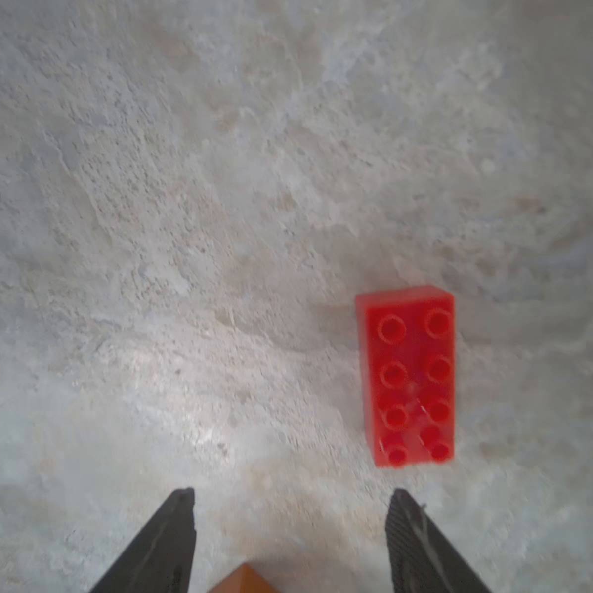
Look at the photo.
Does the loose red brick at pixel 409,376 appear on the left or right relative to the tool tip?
Right.
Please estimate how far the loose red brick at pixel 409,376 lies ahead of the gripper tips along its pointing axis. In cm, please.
About 3.9 cm.
